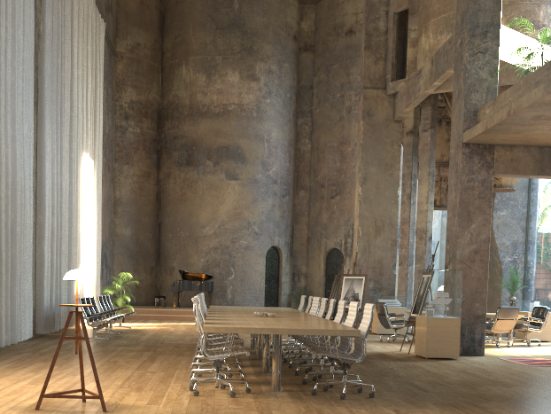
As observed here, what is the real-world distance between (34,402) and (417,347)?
8057 mm

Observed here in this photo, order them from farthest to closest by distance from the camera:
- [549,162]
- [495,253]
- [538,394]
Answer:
[495,253]
[549,162]
[538,394]

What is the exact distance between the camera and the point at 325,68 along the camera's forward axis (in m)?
29.5

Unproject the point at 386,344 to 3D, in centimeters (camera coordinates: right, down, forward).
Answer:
(239, 293, 1651)

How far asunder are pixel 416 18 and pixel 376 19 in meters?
1.27

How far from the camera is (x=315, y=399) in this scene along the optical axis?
8021 millimetres

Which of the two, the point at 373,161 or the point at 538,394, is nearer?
the point at 538,394

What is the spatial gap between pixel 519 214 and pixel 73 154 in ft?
38.0

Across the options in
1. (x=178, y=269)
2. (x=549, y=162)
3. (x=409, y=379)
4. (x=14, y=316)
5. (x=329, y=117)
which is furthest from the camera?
(x=329, y=117)

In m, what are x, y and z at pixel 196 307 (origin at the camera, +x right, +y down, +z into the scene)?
(-0.84, 1.05, 8.15)

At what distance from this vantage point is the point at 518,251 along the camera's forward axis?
21013 mm

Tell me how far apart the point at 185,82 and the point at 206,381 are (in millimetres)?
21231

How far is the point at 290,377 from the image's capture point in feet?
32.7

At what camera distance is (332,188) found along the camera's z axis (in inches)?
1127

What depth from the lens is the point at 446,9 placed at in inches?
733

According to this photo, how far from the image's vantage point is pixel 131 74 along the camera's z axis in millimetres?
28269

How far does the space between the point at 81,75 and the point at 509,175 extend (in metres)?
10.9

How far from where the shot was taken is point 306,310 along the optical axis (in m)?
13.8

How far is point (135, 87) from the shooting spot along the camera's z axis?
93.0 ft

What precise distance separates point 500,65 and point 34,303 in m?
11.1

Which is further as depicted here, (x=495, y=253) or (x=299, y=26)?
(x=299, y=26)

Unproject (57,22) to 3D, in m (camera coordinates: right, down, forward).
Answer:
(-4.52, -3.73, 17.00)

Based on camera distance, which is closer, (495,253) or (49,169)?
(49,169)
